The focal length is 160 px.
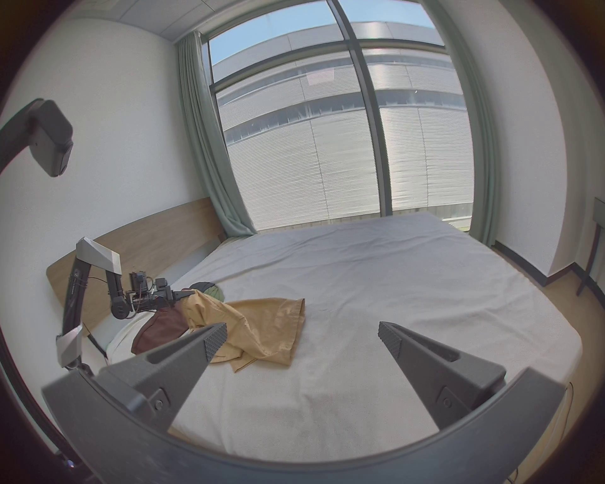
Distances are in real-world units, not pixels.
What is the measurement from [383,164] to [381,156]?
0.062 metres

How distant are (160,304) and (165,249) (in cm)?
77.3

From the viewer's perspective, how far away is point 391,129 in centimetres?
105.2

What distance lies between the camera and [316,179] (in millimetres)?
1394

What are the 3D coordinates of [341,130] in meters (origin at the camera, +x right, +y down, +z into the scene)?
(0.332, -0.955, 1.212)

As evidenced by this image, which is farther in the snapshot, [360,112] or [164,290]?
[360,112]

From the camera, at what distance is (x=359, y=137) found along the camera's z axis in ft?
3.993

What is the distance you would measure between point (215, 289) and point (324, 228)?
2.999ft

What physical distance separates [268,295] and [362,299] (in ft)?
1.240

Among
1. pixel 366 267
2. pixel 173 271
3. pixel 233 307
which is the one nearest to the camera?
pixel 233 307

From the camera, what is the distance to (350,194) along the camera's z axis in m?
1.411

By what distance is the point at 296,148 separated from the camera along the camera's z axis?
51.62 inches

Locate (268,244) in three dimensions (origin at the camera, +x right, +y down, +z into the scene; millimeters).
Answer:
(-255, 17, 1234)

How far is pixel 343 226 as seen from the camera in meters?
1.270

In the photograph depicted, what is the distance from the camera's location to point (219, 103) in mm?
1208

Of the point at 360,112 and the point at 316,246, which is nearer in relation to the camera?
the point at 316,246

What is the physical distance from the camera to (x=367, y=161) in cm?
128.4

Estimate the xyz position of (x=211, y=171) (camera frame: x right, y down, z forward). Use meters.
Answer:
(-0.828, -0.645, 1.311)

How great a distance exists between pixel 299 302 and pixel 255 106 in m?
1.647

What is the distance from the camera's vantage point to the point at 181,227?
1.118 meters

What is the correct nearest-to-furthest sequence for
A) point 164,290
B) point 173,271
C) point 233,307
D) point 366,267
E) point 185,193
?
point 164,290 → point 233,307 → point 366,267 → point 173,271 → point 185,193

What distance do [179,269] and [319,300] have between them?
112.3cm

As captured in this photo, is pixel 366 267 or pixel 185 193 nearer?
pixel 366 267
